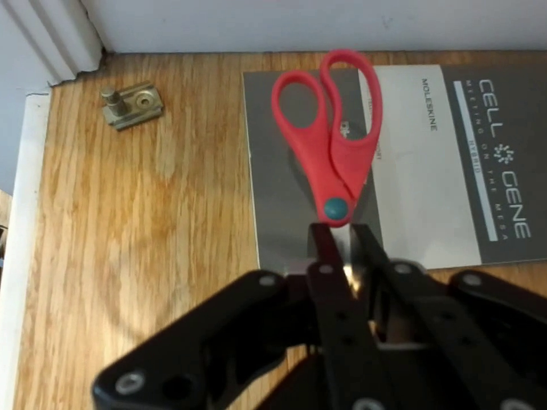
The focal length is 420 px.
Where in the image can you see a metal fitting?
[133,105]

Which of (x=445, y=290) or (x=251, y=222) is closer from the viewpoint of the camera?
(x=445, y=290)

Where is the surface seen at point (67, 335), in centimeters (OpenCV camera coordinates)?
(-10.7, 6.7, 21.4)

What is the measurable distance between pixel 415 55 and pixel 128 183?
20.5 cm

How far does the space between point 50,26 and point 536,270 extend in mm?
299

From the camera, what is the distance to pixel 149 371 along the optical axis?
85 mm

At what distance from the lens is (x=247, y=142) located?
0.253m

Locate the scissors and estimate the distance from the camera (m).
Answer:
(310,143), 0.186 m

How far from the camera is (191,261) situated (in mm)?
230

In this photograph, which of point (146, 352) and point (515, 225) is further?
point (515, 225)

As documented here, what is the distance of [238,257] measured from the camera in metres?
0.233

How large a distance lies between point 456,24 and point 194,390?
0.267 m

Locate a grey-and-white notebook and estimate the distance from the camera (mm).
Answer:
[428, 210], 247 mm

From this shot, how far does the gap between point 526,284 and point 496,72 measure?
0.468 feet

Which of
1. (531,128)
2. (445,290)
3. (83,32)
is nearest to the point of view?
(445,290)

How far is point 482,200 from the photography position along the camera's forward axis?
0.252 meters

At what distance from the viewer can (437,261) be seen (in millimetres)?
238

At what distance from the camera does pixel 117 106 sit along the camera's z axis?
24.3 cm

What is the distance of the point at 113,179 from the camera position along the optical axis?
0.241 m

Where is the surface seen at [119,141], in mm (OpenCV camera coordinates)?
(-92, -38, 248)
